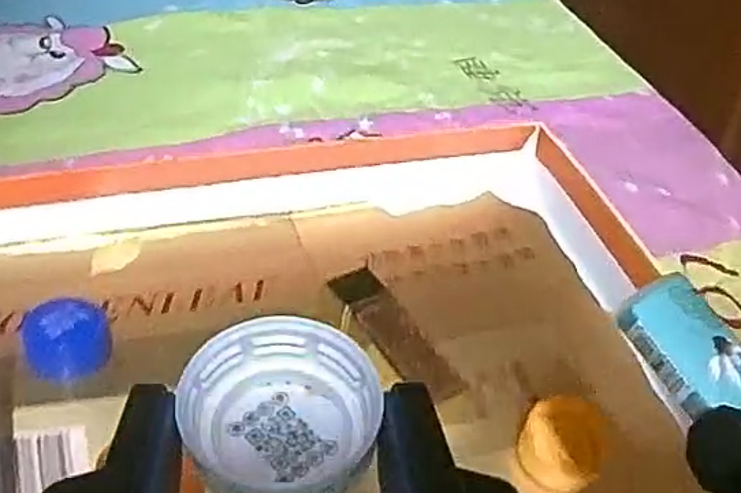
width across the blue cap	3.0 centimetres
